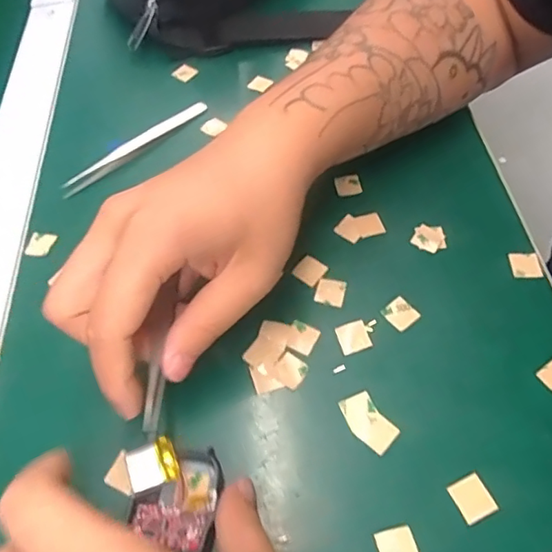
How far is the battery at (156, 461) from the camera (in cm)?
23.5
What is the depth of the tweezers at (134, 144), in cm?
37.0
